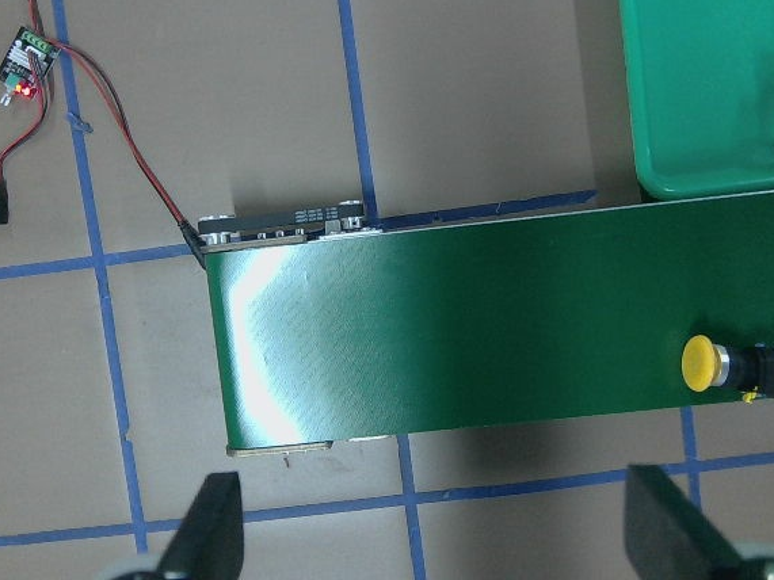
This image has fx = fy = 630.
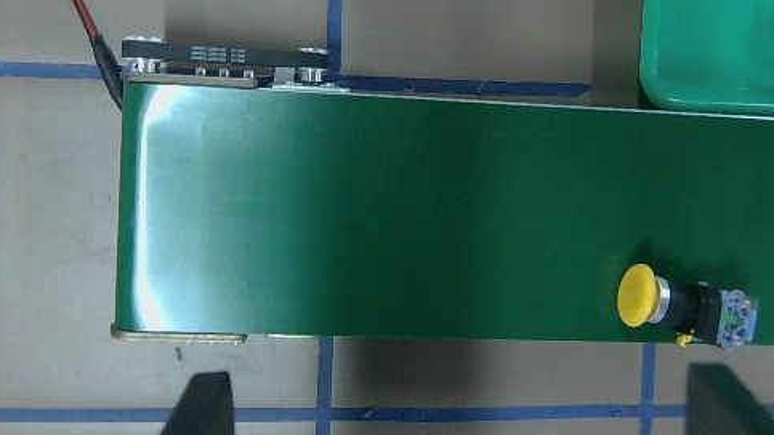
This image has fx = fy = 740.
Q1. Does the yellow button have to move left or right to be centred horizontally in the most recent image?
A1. Left

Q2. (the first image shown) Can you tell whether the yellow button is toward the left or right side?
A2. Right

